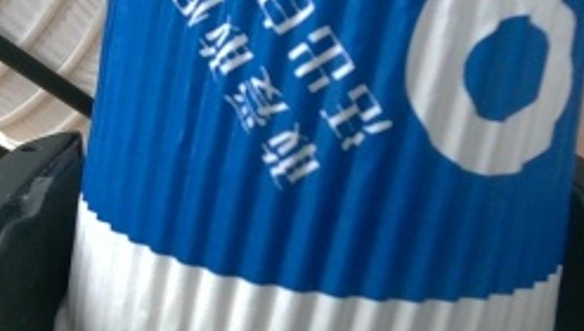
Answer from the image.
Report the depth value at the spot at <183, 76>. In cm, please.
5.2 cm, roughly.

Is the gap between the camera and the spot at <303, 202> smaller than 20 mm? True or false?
False.

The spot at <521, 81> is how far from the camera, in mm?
Somewhere near 52 mm.

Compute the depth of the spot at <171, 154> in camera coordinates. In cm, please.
About 5.3 cm.

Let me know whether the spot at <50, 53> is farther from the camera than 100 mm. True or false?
True.

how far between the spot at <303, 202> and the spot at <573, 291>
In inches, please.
That's roughly 2.0 in.

